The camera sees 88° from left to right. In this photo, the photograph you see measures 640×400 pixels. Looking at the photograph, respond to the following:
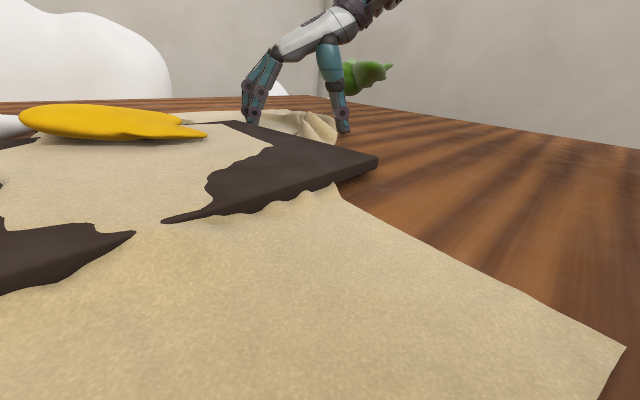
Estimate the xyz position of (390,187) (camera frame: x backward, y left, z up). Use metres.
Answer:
(-0.334, -0.070, 0.012)

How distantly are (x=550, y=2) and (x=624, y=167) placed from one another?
4.234 feet

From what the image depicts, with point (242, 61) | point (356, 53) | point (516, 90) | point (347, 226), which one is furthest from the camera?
point (356, 53)

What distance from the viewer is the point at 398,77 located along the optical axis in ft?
6.207

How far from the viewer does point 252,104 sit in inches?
19.49

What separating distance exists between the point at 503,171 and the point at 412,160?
0.377ft

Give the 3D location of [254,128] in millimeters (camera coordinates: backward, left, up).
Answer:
(-439, 86, 94)

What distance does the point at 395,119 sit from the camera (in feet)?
2.600

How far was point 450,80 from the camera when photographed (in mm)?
1726

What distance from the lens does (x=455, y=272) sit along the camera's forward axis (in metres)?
0.198

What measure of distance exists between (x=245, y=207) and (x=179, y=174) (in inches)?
2.61

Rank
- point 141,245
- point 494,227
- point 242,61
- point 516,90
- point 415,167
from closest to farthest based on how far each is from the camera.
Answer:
point 141,245
point 494,227
point 415,167
point 516,90
point 242,61

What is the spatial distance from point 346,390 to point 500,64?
182.1 cm

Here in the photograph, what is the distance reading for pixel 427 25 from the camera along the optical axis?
5.673 feet

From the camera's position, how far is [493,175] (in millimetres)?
407

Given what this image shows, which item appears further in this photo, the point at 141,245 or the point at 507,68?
the point at 507,68

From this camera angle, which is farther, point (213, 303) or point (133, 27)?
point (133, 27)

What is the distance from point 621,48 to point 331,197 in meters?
1.666

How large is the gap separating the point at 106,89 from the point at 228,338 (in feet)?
3.808

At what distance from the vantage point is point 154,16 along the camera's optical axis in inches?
53.01

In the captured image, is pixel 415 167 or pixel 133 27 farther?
pixel 133 27

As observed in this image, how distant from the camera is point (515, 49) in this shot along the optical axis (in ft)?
4.997

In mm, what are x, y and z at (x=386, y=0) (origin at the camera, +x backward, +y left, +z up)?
(-436, -87, 260)
